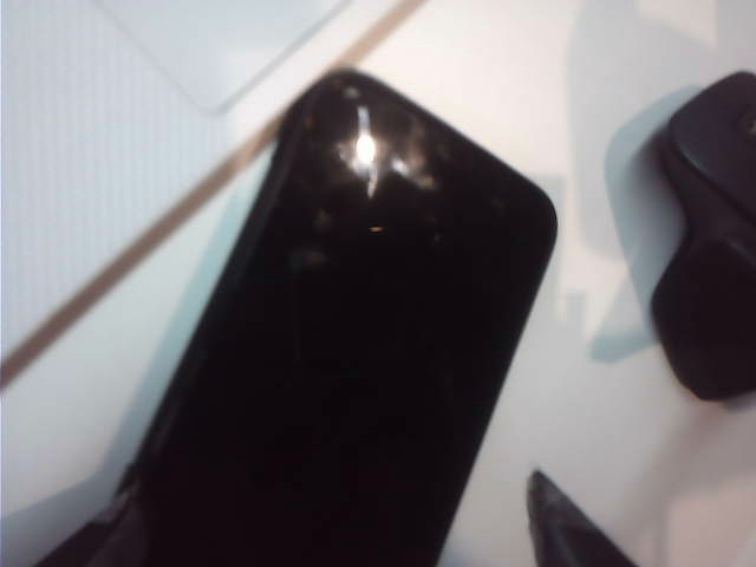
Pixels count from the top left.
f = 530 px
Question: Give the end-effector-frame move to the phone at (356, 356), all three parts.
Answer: 0.1cm right, then 0.1cm up, then 4.1cm forward

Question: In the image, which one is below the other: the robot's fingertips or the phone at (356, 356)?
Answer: the robot's fingertips

